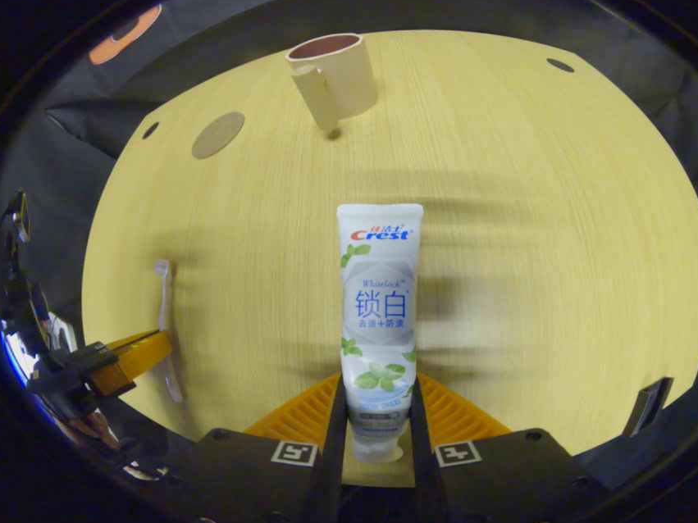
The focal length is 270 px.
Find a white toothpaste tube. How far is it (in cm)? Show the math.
Pixel: (377, 227)
Edge pixels: (342, 333), (412, 333)
Size in the image = 412 - 342 = 70 px
Real size ≈ 2.9 cm
Depth = focal length * real size / size in the image = 270 * 2.9 / 70 = 11.2 cm
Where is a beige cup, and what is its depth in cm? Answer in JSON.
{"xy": [337, 93], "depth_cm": 16.1}
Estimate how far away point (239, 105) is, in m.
0.228
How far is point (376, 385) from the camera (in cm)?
10.8
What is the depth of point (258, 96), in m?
0.224
